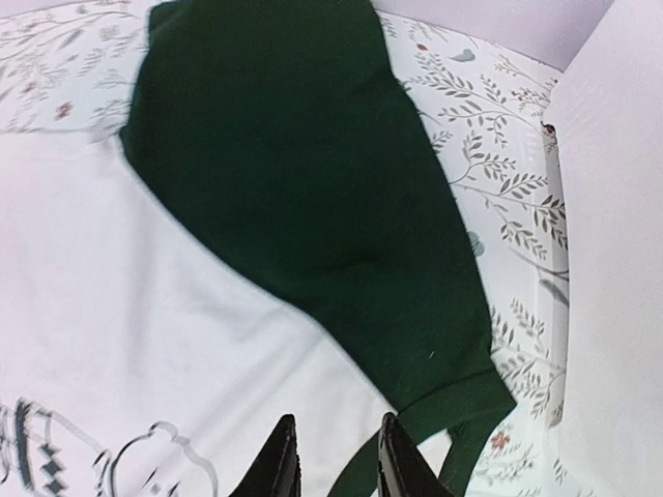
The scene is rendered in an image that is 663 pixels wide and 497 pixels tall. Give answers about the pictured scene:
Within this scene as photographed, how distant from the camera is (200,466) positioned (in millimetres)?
175

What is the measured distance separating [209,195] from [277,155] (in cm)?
4.8

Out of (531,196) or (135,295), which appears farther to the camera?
(531,196)

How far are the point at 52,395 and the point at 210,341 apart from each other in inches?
5.17

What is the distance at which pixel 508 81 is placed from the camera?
0.841ft

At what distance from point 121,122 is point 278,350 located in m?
0.198

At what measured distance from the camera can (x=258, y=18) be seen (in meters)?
0.224

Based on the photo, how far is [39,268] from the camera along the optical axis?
191 millimetres

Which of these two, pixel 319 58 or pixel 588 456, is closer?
pixel 588 456

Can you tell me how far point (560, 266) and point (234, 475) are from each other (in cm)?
26.5

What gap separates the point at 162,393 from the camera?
0.600ft

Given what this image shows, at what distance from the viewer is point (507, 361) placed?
0.683 feet

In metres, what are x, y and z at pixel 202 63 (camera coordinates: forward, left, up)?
(0.219, 0.094, 0.132)

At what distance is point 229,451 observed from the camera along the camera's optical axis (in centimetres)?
17.9

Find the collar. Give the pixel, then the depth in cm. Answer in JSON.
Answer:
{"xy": [456, 435], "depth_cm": 19.1}

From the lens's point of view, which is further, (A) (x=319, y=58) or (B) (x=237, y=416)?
(A) (x=319, y=58)

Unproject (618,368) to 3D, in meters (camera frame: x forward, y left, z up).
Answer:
(0.141, -0.156, -0.066)

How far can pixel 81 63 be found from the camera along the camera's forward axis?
0.228 meters
